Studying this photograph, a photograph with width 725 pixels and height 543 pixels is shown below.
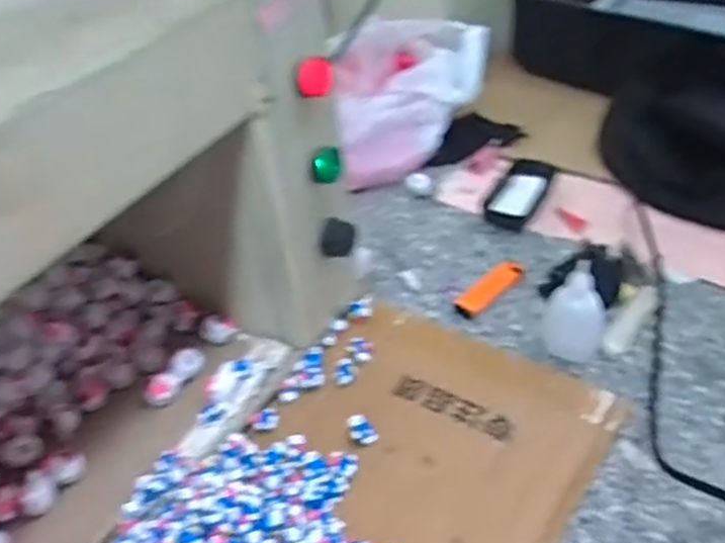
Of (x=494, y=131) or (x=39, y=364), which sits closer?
(x=39, y=364)

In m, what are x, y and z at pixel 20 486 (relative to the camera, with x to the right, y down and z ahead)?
(-0.231, 0.146, 0.492)

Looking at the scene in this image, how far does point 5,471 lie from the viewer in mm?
508

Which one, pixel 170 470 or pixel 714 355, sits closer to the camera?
pixel 170 470

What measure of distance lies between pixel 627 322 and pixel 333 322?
0.249m

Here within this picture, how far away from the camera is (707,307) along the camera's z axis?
0.640 m

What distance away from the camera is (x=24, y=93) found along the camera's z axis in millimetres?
339

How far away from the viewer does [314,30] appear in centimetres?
51.2

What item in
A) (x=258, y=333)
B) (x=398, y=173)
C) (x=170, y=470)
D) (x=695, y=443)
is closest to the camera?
(x=170, y=470)

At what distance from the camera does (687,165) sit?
2.481ft

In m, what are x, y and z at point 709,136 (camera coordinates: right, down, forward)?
(0.358, -0.140, 0.760)

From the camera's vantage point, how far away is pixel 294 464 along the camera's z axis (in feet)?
1.671

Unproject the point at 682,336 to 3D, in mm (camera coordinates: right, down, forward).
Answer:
(267, 54, 615)

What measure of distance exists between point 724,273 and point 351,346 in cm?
34.8

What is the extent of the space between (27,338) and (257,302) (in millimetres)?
177

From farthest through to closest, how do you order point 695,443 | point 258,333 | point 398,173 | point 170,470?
1. point 398,173
2. point 258,333
3. point 695,443
4. point 170,470

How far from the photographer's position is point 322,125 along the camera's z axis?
542mm

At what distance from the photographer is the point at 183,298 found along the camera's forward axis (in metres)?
0.615

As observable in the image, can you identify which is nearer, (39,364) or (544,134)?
(39,364)

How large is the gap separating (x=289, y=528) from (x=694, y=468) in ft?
0.930

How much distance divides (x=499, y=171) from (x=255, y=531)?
504mm

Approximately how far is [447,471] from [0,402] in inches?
13.01

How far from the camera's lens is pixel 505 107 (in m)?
0.978
